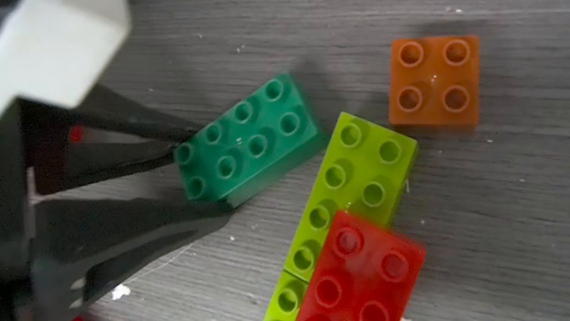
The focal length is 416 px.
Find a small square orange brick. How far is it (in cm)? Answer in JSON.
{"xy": [434, 81], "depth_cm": 15.7}
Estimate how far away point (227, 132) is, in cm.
17.4
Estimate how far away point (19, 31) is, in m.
0.077
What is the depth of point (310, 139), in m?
0.164
